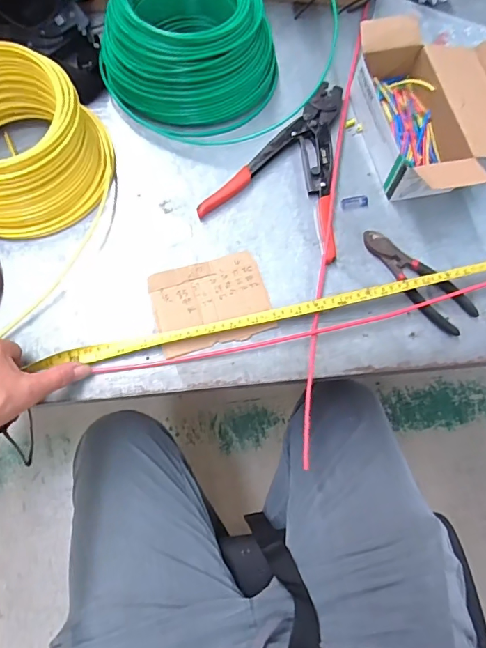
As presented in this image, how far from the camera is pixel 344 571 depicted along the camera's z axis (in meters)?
0.506

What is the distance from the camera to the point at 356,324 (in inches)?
20.51

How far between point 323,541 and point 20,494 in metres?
0.781

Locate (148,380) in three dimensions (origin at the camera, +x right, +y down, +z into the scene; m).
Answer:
(-0.104, 0.063, 0.494)

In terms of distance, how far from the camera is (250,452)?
1061mm

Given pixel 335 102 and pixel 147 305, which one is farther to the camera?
pixel 335 102

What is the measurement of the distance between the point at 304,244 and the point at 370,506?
334 mm

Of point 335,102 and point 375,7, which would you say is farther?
point 375,7

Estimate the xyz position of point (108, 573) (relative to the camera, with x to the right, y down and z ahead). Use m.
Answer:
(-0.151, 0.280, 0.502)

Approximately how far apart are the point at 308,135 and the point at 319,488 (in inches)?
18.33

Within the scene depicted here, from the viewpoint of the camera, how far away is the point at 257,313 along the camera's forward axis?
51.1 centimetres

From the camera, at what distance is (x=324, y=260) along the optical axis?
0.536 m

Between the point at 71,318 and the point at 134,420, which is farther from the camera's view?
the point at 134,420

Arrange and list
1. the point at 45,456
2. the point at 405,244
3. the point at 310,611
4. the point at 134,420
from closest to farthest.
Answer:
the point at 310,611 < the point at 405,244 < the point at 134,420 < the point at 45,456

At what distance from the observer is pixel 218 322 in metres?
0.506

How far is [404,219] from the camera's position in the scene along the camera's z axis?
1.853ft

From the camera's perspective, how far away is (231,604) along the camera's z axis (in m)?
0.508

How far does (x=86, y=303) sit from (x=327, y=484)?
37.8 cm

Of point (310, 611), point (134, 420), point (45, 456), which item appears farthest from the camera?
point (45, 456)

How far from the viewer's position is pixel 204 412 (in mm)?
1092

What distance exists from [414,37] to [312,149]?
18.2 centimetres

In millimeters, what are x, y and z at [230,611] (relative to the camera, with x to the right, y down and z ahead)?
(-14, 323, 503)

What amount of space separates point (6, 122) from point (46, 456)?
74.3cm
